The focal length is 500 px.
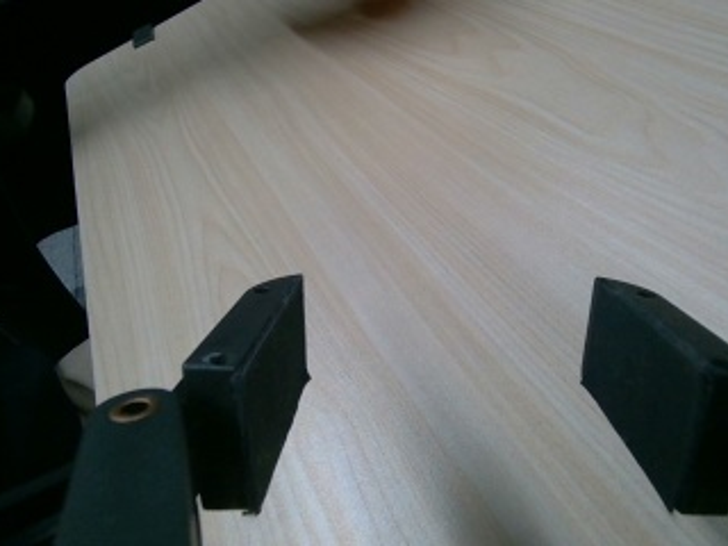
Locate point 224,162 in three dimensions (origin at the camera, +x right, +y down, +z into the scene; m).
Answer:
(-0.080, -0.064, 0.291)

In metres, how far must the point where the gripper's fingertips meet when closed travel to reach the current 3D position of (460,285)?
0.07

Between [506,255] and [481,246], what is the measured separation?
1.1cm

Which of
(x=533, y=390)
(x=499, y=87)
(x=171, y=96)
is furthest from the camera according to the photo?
(x=171, y=96)

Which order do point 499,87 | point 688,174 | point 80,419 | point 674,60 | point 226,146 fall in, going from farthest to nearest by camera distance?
point 80,419 → point 226,146 → point 499,87 → point 674,60 → point 688,174

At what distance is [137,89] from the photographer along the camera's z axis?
0.42 metres

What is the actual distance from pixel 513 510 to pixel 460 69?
8.74 inches

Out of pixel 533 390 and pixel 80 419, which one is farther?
pixel 80 419

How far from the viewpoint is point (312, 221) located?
22.8cm

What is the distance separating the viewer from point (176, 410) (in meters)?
0.07

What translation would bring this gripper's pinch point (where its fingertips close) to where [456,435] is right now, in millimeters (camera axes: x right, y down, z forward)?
(10, 41, 31)

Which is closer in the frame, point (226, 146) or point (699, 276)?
point (699, 276)

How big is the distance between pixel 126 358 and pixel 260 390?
0.16m

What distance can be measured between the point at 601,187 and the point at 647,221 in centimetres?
2.3

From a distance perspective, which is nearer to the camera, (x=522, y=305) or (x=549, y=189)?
(x=522, y=305)

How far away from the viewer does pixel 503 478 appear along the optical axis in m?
0.13

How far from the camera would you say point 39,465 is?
11.12 inches

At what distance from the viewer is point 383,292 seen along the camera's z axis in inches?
7.35

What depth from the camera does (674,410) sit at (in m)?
0.07

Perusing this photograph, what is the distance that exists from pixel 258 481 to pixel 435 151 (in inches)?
7.25

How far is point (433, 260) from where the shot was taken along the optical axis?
7.40 inches

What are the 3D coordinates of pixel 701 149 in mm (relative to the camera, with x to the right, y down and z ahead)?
(126, -46, 174)

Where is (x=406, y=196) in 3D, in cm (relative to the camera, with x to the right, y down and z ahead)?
(1.9, -3.3, 21.6)

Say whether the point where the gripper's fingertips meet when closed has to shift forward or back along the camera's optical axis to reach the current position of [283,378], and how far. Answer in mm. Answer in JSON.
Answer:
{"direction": "back", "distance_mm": 24}

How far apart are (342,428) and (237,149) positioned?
0.20m

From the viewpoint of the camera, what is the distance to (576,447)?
0.13m

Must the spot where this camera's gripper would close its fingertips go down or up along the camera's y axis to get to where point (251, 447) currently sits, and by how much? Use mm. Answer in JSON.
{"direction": "down", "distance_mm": 19}
